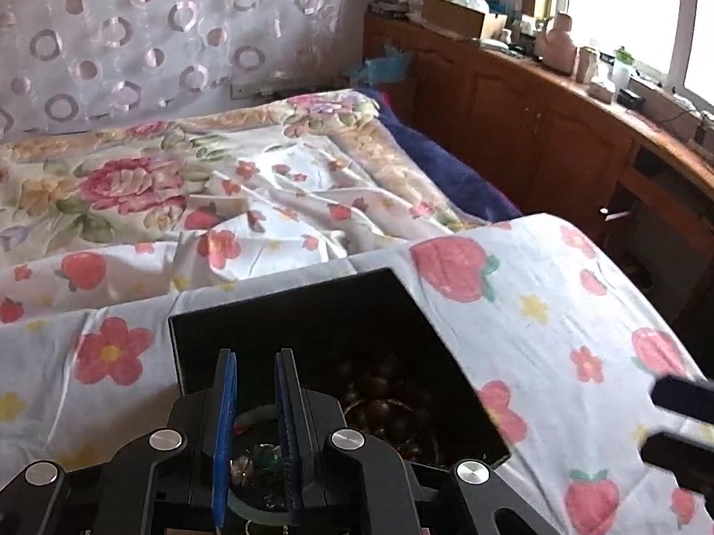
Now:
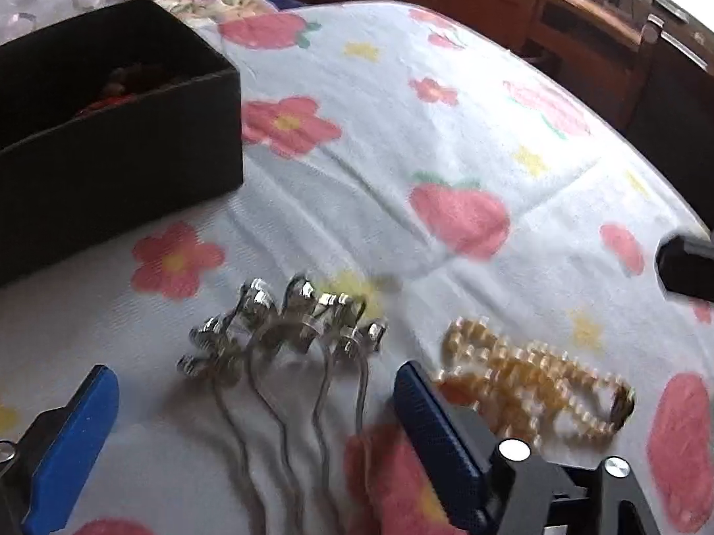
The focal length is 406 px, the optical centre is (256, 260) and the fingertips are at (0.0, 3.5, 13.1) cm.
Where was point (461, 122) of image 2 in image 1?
[604, 406]
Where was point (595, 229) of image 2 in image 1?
[667, 497]
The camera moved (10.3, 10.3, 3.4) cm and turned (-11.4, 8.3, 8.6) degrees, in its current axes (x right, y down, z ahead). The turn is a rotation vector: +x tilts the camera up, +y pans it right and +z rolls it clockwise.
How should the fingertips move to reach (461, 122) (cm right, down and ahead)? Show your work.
Same point in image 1: (604, 406)
Lens distortion: too large to triangulate
Estimated depth ≈ 20.5 cm
Right of the camera ≈ 12.0 cm
Down from the camera ≈ -8.1 cm
Offset = (right, down, depth) − fingertips = (12.0, -8.1, 20.5) − (0.0, 3.5, 13.1) = (12.0, -11.6, 7.4) cm
Is that point where the fingertips would close? no
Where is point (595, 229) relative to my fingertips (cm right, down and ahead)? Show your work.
Same point in image 1: (667, 497)
Lens distortion: too large to triangulate
Estimated depth ≈ 15.6 cm
Right of the camera ≈ 17.7 cm
Down from the camera ≈ -1.6 cm
Offset = (right, down, depth) − fingertips = (17.7, -1.6, 15.6) − (0.0, 3.5, 13.1) = (17.7, -5.1, 2.5) cm
Is that point where the fingertips would close? no
